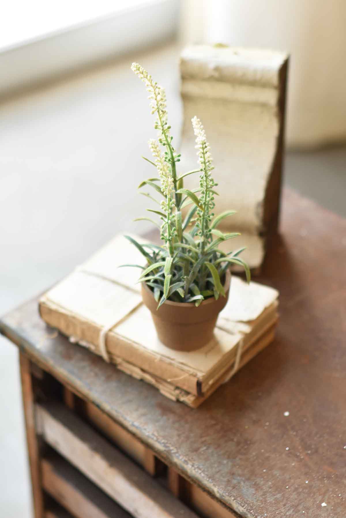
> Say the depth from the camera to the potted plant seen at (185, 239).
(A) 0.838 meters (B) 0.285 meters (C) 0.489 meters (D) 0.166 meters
(A)
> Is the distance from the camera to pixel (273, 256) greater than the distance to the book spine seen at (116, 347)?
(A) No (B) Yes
(B)
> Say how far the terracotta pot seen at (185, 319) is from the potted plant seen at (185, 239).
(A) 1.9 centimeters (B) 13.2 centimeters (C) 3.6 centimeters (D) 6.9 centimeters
(D)
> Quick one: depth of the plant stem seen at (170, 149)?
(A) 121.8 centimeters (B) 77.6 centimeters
(B)
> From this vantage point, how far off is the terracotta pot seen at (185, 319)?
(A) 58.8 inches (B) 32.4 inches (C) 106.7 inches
(B)
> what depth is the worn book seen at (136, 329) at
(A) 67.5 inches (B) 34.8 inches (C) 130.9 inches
(B)
